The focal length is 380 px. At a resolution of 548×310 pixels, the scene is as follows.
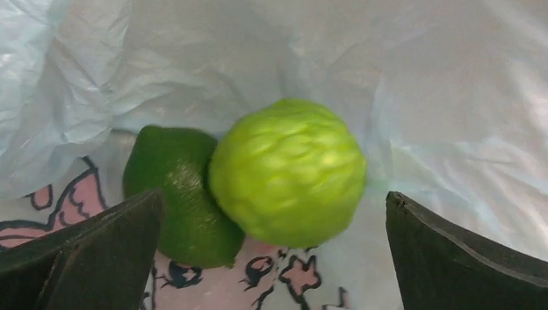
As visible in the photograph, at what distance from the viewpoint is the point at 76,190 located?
9.28 inches

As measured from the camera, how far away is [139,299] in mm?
131

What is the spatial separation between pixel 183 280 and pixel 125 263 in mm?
139

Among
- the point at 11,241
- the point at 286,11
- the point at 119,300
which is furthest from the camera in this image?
the point at 286,11

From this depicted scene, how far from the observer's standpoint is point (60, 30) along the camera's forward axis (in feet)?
0.760

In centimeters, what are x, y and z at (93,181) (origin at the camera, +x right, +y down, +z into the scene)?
(-11.1, 1.6, 23.8)

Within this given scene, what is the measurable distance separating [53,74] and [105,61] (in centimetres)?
3.1

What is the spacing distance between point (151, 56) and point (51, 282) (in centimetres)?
19.0

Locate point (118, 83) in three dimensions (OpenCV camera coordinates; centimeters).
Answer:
(-9.7, -4.5, 24.1)

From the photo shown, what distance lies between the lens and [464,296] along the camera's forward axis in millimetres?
82

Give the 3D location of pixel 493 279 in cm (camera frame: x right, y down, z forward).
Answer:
(4.2, 2.4, 7.1)

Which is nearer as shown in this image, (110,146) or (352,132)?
(110,146)

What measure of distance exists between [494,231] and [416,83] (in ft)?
0.466

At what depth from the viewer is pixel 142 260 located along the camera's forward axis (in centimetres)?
13.2

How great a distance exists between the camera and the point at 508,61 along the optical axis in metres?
0.322

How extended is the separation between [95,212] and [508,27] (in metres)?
0.357

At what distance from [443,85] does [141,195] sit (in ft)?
0.852

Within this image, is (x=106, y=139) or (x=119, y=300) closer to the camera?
(x=119, y=300)

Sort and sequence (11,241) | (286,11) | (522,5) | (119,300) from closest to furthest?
(119,300) → (11,241) → (286,11) → (522,5)

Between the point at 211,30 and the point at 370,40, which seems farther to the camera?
the point at 370,40

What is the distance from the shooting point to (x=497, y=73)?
319mm

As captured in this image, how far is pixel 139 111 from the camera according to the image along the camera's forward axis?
24.5 centimetres

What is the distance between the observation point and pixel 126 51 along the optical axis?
242mm
